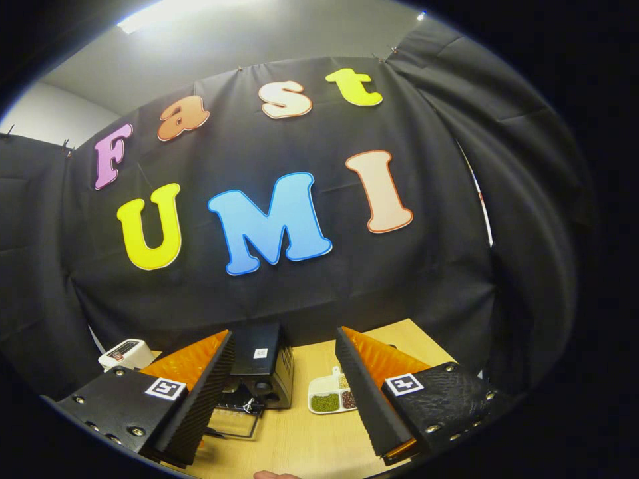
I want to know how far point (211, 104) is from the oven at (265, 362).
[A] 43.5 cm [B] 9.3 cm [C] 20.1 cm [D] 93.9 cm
[D] 93.9 cm
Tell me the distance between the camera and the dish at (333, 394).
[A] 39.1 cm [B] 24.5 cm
[A] 39.1 cm
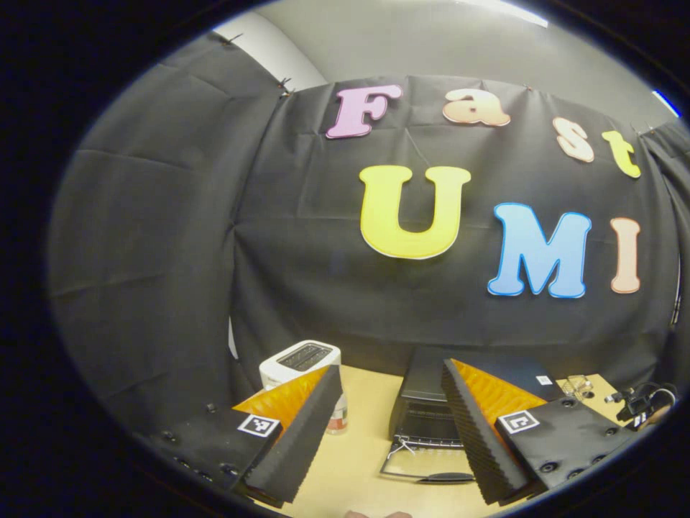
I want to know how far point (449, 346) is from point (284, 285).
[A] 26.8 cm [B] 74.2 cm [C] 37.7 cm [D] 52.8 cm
[C] 37.7 cm
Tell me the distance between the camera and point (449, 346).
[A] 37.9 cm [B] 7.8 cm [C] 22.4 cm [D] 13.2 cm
[A] 37.9 cm
